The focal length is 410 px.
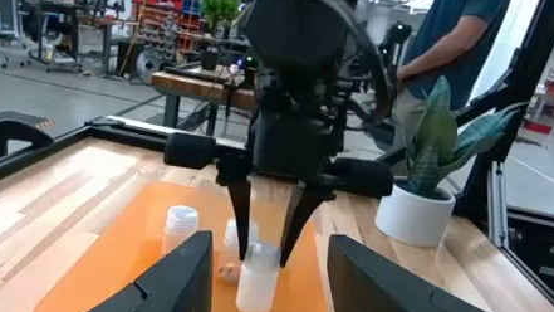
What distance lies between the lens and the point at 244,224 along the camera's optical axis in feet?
1.134

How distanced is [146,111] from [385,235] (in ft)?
10.972

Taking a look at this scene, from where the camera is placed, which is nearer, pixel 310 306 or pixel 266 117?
pixel 266 117

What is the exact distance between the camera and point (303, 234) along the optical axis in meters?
0.550

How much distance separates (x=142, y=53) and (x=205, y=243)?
450.6 centimetres

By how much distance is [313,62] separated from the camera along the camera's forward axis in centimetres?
26.1

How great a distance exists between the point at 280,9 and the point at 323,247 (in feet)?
1.152

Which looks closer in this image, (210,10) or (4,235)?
(4,235)

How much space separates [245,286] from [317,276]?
136mm

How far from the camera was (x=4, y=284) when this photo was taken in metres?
0.327

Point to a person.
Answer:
(469, 18)

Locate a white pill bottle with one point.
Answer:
(259, 278)

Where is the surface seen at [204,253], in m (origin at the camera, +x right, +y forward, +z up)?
(-0.017, 0.090, -0.022)

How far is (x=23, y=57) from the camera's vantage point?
15.632 feet

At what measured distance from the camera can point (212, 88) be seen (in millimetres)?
1693

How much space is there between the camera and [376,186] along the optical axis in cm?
33.7

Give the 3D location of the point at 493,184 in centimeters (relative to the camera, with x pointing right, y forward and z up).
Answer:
(36.4, 72.2, -5.0)

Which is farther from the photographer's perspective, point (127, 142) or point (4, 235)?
point (127, 142)

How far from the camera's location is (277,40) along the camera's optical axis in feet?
0.853
